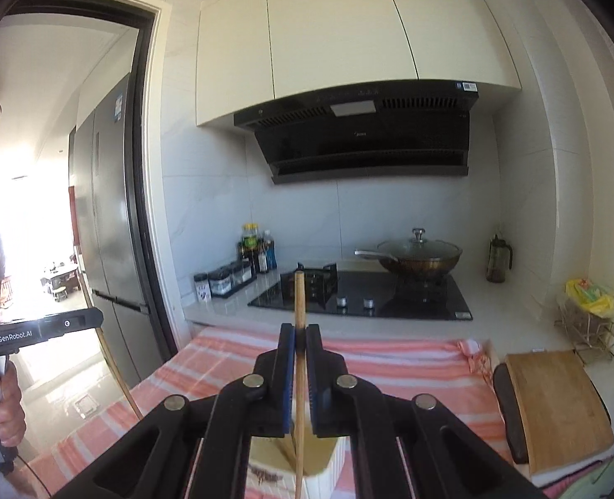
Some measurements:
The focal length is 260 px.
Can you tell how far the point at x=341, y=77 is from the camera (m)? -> 0.696 m
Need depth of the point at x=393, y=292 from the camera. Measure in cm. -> 88.0 cm
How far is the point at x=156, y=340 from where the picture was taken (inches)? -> 36.3 in
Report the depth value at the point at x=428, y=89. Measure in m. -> 0.621 m
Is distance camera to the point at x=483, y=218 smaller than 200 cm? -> yes
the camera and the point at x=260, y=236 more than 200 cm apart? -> no
